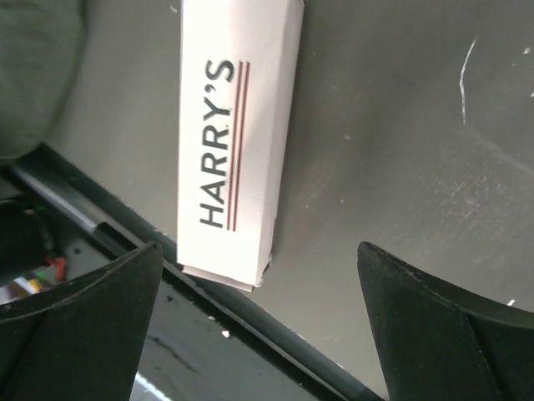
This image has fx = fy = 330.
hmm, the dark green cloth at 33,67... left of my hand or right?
left

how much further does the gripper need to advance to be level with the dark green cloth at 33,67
~14.3 centimeters

